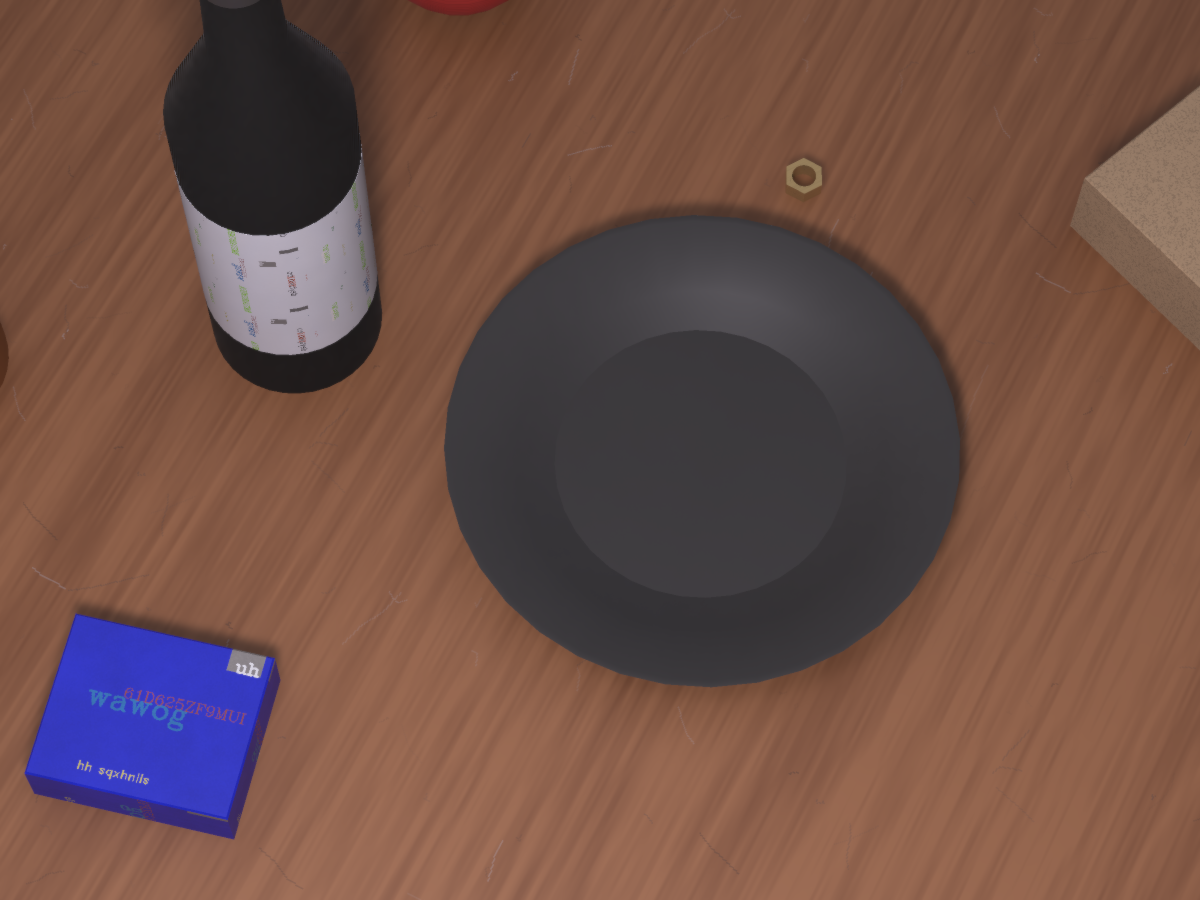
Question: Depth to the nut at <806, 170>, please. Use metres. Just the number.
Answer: 1.45

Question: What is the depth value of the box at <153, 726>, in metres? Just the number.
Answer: 1.32

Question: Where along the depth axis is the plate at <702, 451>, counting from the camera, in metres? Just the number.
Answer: 1.40

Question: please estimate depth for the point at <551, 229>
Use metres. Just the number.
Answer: 1.44

